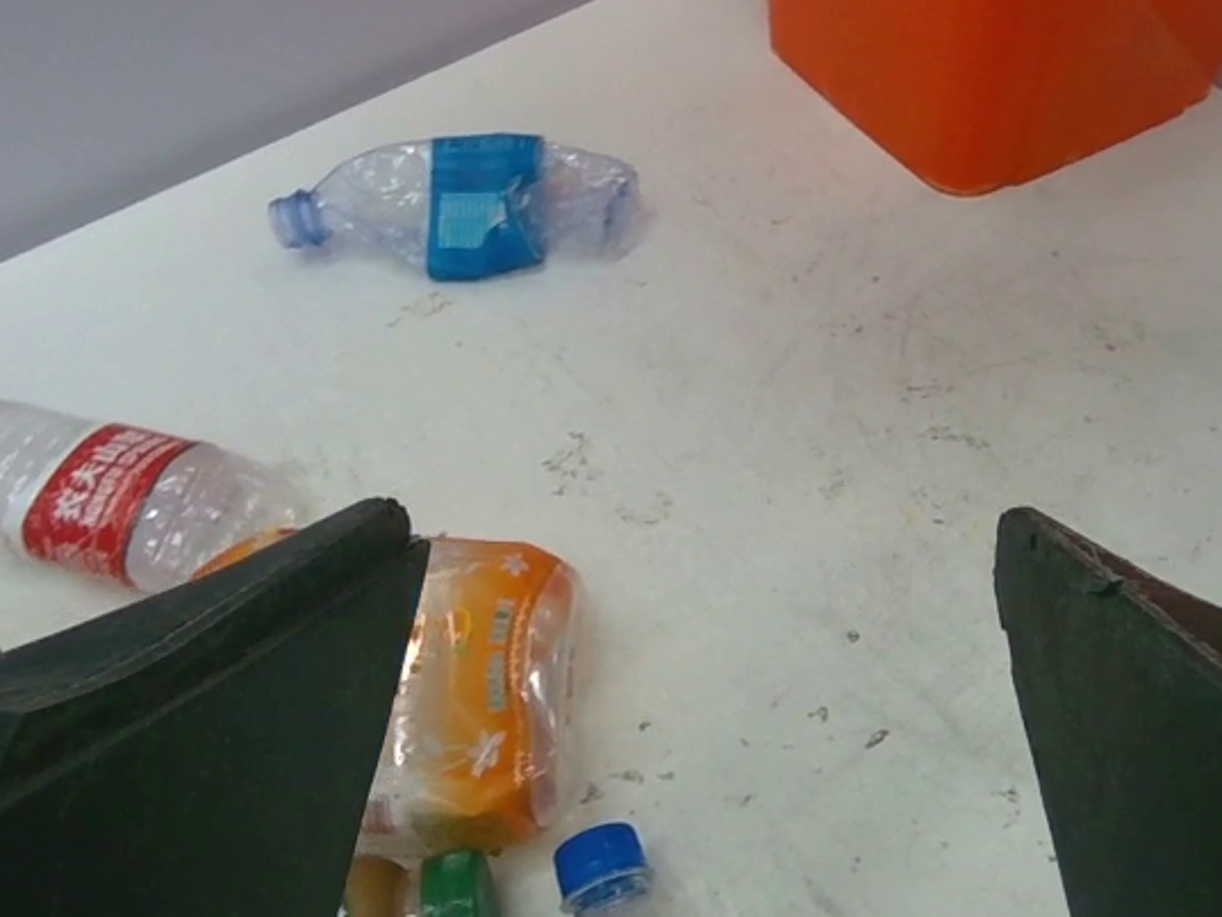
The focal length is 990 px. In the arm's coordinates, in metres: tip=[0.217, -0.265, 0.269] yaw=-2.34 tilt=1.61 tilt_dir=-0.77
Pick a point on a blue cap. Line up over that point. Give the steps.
Blue cap: at (597, 868)
Spot straight below the gripper: below the image
Offset right in the image ≈ -0.040 m
Offset up in the image ≈ 0.013 m
Image right, in the arm's axes = (cos(yaw), sin(yaw)) = (cos(-2.34), sin(-2.34)) = (-0.696, -0.718)
Image up, in the arm's axes = (-sin(yaw), cos(yaw)) = (0.718, -0.696)
Move = offset right × image right + offset up × image up = -0.040 × (-0.696, -0.718) + 0.013 × (0.718, -0.696) = (0.037, 0.020) m
Goal = tip + move = (0.217, -0.265) + (0.037, 0.020) = (0.254, -0.245) m
Length of the move = √(0.037² + 0.020²) = 0.042 m
Lined up before moving (within 0.02 m)? 0.042 ≥ 0.02, so no
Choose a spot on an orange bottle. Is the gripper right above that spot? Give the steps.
Orange bottle: at (481, 681)
Spot straight below the gripper: below the image
Offset right in the image ≈ -0.082 m
Offset up in the image ≈ 0.065 m
Image right, in the arm's axes = (cos(yaw), sin(yaw)) = (cos(-2.34), sin(-2.34)) = (-0.696, -0.718)
Image up, in the arm's axes = (-sin(yaw), cos(yaw)) = (0.718, -0.696)
Move = offset right × image right + offset up × image up = -0.082 × (-0.696, -0.718) + 0.065 × (0.718, -0.696) = (0.104, 0.014) m
Goal = tip + move = (0.217, -0.265) + (0.104, 0.014) = (0.321, -0.251) m
Length of the move = √(0.104² + 0.014²) = 0.105 m
Lined up (within 0.02 m)? 0.105 ≥ 0.02, so no
